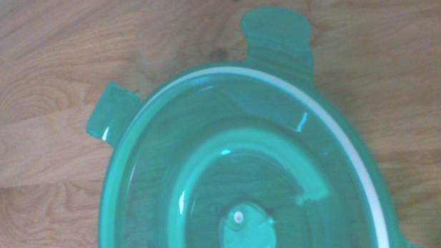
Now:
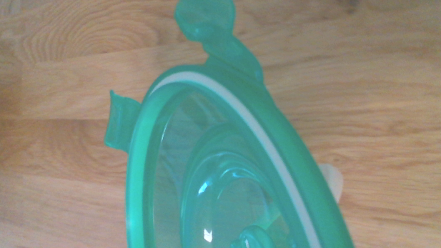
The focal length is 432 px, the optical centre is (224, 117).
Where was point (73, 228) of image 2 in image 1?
out of view
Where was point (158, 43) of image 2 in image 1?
[68, 106]
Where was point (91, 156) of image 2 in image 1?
[15, 224]
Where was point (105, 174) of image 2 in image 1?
[27, 242]
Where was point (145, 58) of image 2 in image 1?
[59, 122]
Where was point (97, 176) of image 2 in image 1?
[21, 244]
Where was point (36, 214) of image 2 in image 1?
out of view
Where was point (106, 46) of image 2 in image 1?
[26, 112]
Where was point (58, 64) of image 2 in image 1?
out of view
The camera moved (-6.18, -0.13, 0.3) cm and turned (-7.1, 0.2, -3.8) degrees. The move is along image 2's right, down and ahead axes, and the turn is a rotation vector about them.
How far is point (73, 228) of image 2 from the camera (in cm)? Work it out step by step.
Match in image 1: out of view, so can't triangulate
Depth ≈ 35.4 cm
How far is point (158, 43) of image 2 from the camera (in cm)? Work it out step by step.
Match in image 1: (68, 106)
Lens distortion: small
Without the rotation = (68, 106) rotated by (7.1, -0.2, 3.8) degrees = (67, 41)
Disparity in x = 67 − 158 = -91 px
Pixels from centre = 67 − 224 = -157 px
Depth = (focal length × move right − pixels from centre × move ahead) ÷ disparity = (432 × (-6.18) − (-157) × 0.3) ÷ (-91) = (-2669.76 − (-47.1)) ÷ (-91) = -2622.66 ÷ (-91) = 28.8 cm
